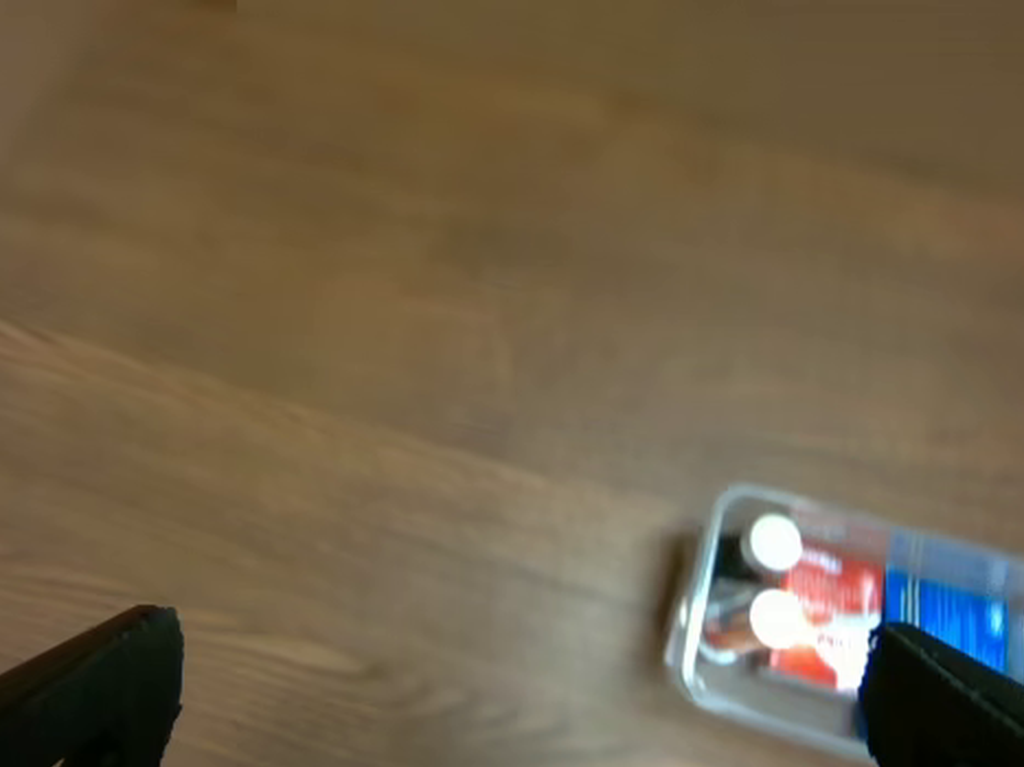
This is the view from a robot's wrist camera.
the white cap @ (772,546) distance to camera: 16 inches
